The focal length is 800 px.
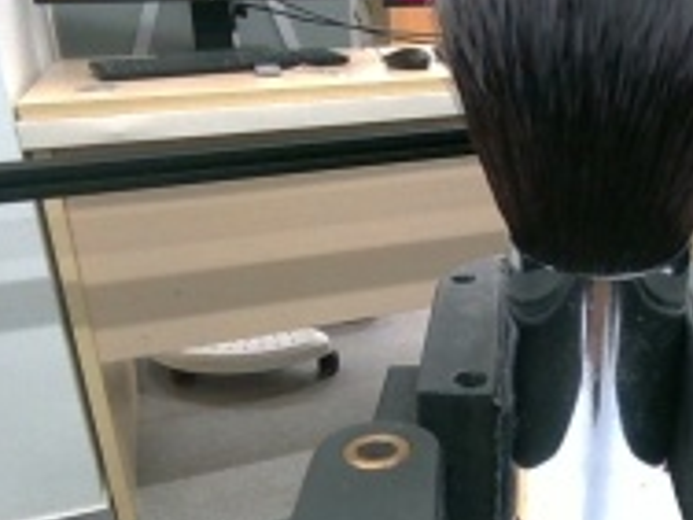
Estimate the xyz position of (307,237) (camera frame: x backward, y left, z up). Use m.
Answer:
(-1.394, 0.058, 0.037)

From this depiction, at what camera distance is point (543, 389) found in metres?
0.087

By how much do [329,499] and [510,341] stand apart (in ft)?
0.096

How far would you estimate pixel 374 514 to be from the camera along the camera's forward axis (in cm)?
6.3

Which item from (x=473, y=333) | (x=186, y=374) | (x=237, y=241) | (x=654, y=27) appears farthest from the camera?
(x=186, y=374)

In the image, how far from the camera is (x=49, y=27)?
1766 mm

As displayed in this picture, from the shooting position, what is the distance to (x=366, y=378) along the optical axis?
6.262 ft

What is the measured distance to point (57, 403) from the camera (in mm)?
1362

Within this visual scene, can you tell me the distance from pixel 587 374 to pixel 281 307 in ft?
4.437

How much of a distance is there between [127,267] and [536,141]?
132.1 cm

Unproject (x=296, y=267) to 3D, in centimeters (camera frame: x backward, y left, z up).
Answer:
(-141.0, 7.7, -1.3)

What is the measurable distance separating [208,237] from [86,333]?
9.36 inches

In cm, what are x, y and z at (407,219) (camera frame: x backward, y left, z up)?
(-141.9, -11.2, 7.1)

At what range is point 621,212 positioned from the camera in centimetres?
7.6

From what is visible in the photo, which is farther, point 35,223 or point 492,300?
point 35,223

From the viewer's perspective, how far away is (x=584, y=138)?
0.072 meters

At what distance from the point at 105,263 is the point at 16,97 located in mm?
270

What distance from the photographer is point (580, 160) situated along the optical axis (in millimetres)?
74

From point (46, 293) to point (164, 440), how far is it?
1.788 feet

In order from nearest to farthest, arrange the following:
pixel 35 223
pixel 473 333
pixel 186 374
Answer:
pixel 473 333 → pixel 35 223 → pixel 186 374

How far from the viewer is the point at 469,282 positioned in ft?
0.345
